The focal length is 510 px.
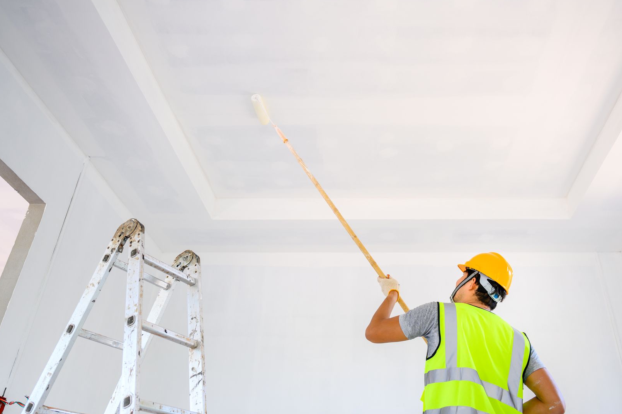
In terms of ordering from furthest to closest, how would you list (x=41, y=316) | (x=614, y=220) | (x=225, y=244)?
(x=225, y=244) → (x=614, y=220) → (x=41, y=316)

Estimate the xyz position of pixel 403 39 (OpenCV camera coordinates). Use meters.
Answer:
(0.55, -0.99, 2.96)

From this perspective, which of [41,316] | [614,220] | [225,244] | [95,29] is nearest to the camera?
[95,29]

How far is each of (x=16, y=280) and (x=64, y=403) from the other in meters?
1.01

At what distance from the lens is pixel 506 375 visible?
181 cm

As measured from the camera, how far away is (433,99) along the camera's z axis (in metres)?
3.35

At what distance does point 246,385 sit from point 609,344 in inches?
115

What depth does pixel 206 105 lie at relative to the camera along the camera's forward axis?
349 centimetres

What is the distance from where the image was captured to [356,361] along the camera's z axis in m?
4.18

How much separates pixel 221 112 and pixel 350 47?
3.41ft

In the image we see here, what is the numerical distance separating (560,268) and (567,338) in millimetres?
607

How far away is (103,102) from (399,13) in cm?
187

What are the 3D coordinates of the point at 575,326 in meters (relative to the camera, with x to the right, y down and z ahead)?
(2.14, 0.97, 4.10)

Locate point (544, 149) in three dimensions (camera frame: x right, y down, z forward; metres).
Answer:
(1.70, -0.42, 3.65)

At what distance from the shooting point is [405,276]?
4466 millimetres

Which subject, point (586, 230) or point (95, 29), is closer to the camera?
point (95, 29)

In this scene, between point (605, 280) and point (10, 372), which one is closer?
point (10, 372)

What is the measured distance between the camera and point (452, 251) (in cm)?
453

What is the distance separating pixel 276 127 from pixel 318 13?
33.9 inches

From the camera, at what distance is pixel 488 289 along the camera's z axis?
2026 millimetres

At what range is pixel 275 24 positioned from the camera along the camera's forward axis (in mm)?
2924

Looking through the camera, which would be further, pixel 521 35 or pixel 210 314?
pixel 210 314

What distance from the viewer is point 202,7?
2857 mm
